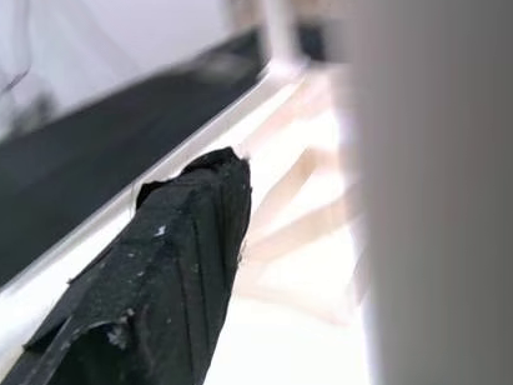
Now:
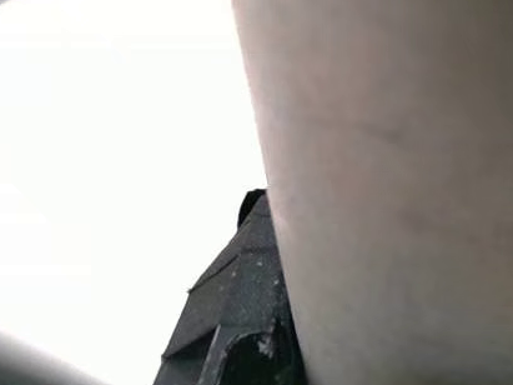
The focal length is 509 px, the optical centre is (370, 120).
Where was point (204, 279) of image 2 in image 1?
on the gripper
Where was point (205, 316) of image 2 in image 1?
on the gripper
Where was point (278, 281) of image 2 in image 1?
on the gripper
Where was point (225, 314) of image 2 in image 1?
on the gripper
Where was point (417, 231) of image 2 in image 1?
out of view
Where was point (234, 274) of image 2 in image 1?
on the gripper
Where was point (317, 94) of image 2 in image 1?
out of view
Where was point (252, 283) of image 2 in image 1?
on the gripper
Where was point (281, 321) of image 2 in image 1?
on the gripper
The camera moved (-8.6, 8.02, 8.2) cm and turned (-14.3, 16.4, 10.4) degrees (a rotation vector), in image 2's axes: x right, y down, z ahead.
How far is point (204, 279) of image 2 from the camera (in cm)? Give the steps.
In image 1: it moves with the camera, so can't triangulate
Depth ≈ 6.8 cm
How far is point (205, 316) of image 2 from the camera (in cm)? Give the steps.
In image 1: it moves with the camera, so can't triangulate
Depth ≈ 6.2 cm
